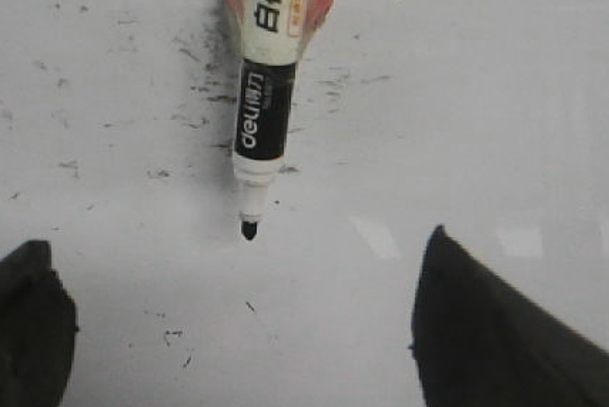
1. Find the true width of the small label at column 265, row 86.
About 13 millimetres
